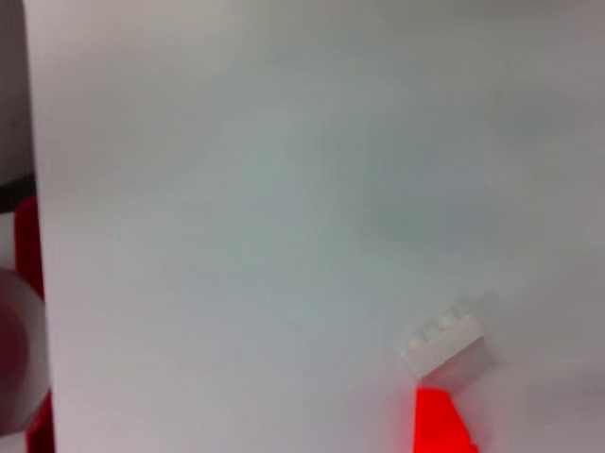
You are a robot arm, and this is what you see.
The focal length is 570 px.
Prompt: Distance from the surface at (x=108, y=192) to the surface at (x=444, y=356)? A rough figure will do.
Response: 17 centimetres

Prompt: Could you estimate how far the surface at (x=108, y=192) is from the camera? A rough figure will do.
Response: 27 centimetres

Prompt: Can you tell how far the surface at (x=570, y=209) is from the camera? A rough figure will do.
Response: 25 centimetres

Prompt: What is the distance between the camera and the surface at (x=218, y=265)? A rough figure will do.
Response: 25 centimetres

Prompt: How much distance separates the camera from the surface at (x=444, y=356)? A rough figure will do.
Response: 24 centimetres

